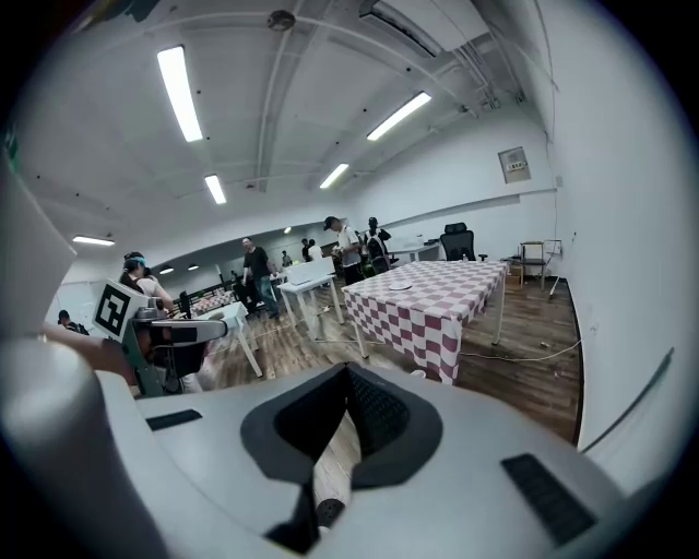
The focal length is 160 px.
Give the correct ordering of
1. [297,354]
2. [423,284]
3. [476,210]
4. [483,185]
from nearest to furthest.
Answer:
[423,284]
[297,354]
[483,185]
[476,210]

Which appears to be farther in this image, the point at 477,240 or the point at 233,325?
the point at 477,240

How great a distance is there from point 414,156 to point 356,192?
7.695ft

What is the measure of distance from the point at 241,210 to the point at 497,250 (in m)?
6.037

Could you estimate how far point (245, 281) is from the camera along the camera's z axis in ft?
10.356

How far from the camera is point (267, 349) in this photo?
6.988 feet

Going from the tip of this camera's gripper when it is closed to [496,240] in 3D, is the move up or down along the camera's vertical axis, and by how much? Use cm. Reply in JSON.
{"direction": "up", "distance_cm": 84.9}

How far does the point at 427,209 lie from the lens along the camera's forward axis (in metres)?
3.319

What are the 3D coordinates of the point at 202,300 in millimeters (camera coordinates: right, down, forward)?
(-3435, 393, 3120)

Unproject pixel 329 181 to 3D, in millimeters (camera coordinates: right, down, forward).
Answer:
(-481, -2493, 3632)

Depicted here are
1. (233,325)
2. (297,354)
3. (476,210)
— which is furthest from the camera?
(476,210)

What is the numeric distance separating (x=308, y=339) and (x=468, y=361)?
6.254ft

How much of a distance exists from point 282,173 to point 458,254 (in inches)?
172.07

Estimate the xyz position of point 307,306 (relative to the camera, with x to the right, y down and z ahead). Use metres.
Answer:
(-0.941, 0.504, 3.656)

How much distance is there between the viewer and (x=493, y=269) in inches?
37.46

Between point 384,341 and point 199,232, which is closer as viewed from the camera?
point 384,341

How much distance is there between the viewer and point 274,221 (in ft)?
14.415

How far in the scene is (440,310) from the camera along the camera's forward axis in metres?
0.660

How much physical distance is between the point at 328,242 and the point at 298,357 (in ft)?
16.408

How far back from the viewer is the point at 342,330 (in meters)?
2.243

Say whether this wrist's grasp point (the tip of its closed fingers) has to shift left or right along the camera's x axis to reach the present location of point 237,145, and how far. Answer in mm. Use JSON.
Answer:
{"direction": "left", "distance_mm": 2077}

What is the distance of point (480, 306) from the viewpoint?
2.278ft

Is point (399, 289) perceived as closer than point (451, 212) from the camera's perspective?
Yes

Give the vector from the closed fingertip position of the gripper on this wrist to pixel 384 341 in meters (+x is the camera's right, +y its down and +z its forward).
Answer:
(0.252, 0.338, 0.976)

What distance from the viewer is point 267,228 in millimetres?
4313

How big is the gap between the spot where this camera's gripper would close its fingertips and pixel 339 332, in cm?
219.5

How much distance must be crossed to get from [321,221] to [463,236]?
4.219m
